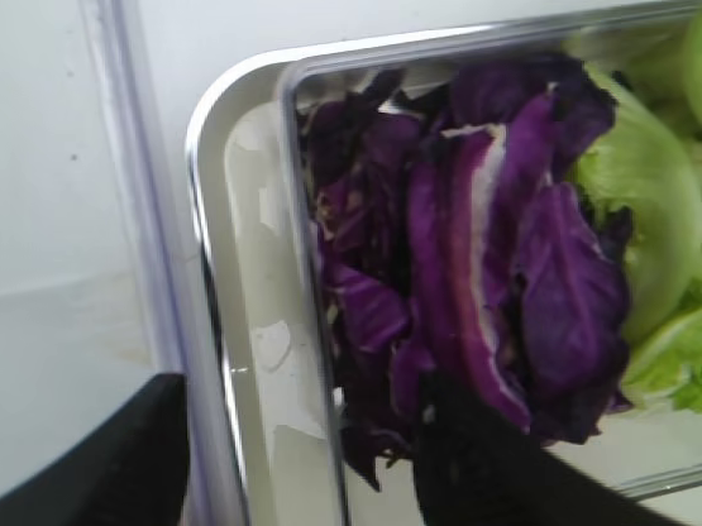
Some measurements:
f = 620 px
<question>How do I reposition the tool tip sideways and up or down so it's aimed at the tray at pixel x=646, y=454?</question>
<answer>Slide 5.1 in to the right and 3.0 in down.</answer>
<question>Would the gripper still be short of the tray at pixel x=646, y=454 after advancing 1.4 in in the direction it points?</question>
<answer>Yes</answer>
